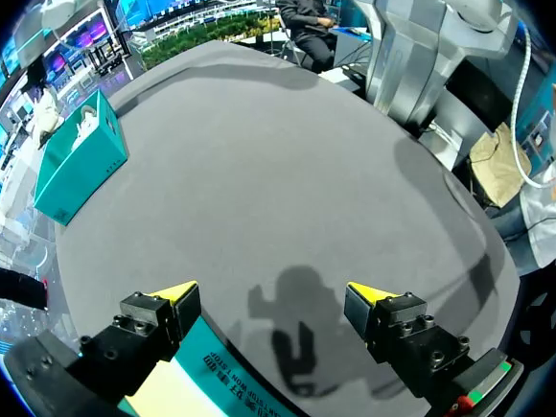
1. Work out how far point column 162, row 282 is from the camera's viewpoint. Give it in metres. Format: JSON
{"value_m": 0.294}
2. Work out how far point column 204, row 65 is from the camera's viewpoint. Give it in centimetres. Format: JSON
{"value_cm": 60.5}
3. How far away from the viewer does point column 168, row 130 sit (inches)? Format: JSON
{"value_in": 17.6}
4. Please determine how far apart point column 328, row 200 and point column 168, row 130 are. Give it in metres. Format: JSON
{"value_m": 0.432}
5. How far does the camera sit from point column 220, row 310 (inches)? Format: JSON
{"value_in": 10.9}
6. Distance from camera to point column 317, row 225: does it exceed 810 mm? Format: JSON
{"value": false}
